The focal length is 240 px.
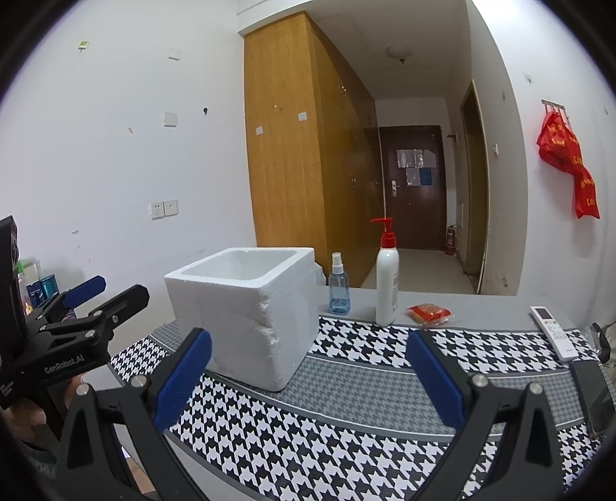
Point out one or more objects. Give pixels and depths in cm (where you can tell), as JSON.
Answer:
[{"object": "small spray bottle", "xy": [339, 289], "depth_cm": 48.0}, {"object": "white remote", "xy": [554, 333]}, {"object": "red packet", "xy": [429, 313], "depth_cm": 39.8}, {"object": "houndstooth cloth", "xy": [347, 424], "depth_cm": 22.7}, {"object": "tall pump bottle", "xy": [387, 281], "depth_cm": 39.7}]

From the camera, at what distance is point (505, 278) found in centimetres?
117.7

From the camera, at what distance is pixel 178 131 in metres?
1.068

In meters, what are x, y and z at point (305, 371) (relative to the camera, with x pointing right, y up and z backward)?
(-0.004, -0.164, -0.328)

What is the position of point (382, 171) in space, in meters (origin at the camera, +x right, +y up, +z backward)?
(1.207, 1.474, -3.513)

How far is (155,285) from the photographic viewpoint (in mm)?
1066

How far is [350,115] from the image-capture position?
1977 millimetres

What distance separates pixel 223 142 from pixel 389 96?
3075 millimetres

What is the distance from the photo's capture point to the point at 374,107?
3.119m

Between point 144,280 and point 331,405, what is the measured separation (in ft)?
3.785

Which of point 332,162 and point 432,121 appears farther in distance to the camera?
point 432,121

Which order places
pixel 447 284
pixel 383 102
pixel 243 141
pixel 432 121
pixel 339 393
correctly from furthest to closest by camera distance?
pixel 383 102 > pixel 432 121 > pixel 447 284 > pixel 243 141 > pixel 339 393

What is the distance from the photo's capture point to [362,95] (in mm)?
2416

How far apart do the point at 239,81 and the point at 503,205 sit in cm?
218.1

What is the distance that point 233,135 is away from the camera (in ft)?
4.806

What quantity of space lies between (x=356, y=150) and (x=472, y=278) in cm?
195.8

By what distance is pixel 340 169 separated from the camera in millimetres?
1736

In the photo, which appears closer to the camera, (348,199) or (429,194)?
(348,199)
